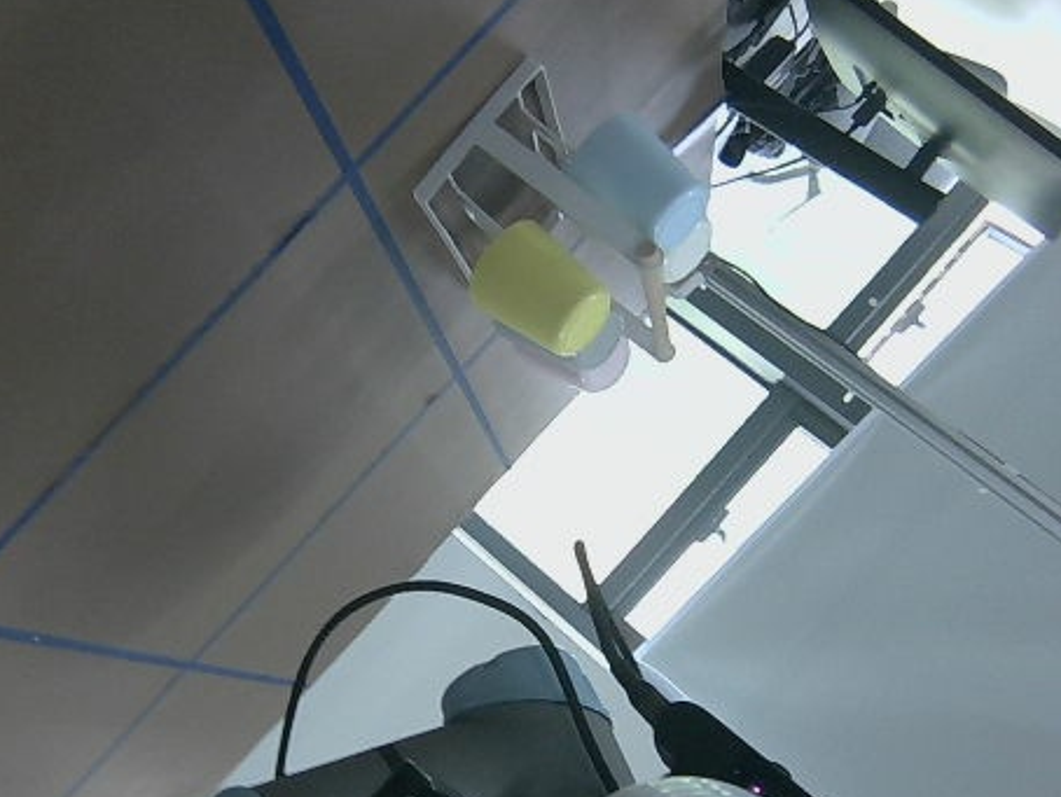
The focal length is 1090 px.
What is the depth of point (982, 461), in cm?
135.9
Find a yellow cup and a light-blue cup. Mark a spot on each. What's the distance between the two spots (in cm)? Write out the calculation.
Yellow cup: pixel (529, 286), depth ≈ 76.6 cm
Light-blue cup: pixel (622, 164), depth ≈ 77.1 cm
Offset across the image ≈ 11.0 cm
Depth offset = 77.1 - 76.6 = 0.5 cm
Straight-line distance = sqrt(offset across the image^2 + depth offset^2) = sqrt(11.0^2 + 0.5^2) = 11.0 cm
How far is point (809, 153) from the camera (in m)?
1.238
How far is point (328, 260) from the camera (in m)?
0.763
